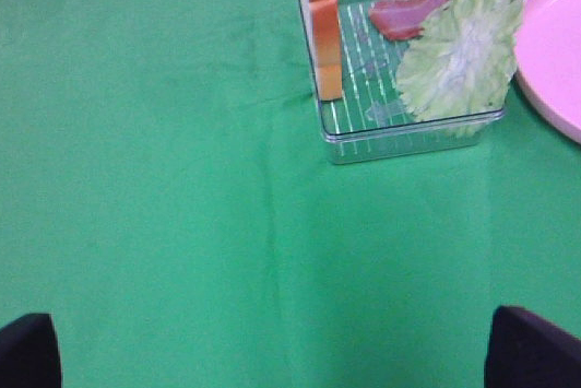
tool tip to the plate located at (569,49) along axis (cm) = 36
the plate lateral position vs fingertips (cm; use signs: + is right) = 25
